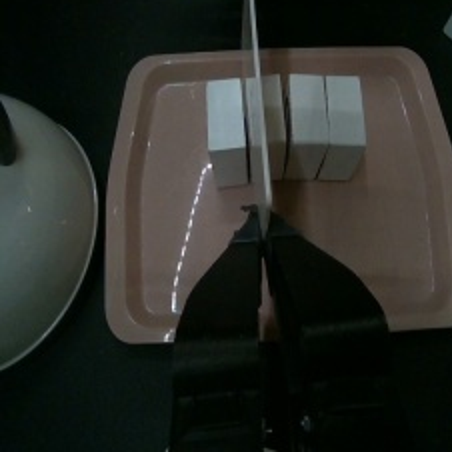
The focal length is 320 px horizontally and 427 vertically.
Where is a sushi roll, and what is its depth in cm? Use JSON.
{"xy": [321, 125], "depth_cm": 17.1}
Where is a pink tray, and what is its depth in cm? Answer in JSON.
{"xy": [421, 221], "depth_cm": 19.7}
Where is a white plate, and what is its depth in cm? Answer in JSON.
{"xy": [31, 241], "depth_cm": 15.5}
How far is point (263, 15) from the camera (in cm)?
23.8
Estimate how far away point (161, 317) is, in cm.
18.1
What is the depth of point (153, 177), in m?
0.203
